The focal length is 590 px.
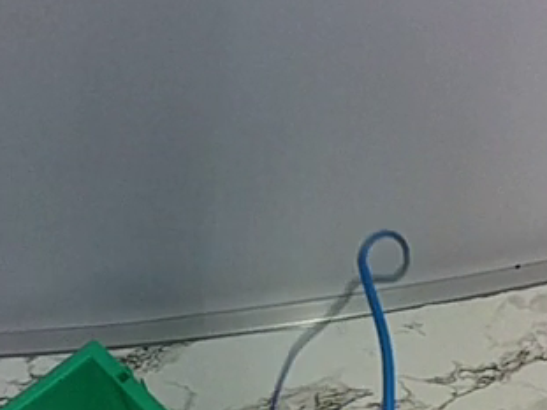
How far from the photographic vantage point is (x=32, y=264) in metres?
0.419

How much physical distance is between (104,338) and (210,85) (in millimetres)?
228

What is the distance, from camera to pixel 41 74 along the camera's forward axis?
1.065 ft

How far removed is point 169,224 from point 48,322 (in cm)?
15.2

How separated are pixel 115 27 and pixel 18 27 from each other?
57 mm

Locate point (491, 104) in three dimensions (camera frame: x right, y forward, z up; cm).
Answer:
(14.3, 36.8, 6.6)

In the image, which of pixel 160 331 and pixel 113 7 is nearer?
pixel 113 7

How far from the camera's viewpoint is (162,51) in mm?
325

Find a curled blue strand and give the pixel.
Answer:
[384, 335]

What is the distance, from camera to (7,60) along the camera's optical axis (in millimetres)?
317

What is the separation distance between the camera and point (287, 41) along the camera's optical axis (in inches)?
12.89

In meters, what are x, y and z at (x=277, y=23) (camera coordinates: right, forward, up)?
(0.000, 0.321, 0.100)

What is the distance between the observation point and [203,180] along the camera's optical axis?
0.385 meters

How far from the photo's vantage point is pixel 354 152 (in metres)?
0.383

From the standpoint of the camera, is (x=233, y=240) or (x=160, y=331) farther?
(x=160, y=331)

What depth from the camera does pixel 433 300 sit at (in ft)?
1.480

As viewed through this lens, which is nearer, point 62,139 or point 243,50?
point 243,50

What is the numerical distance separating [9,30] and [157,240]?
0.176m
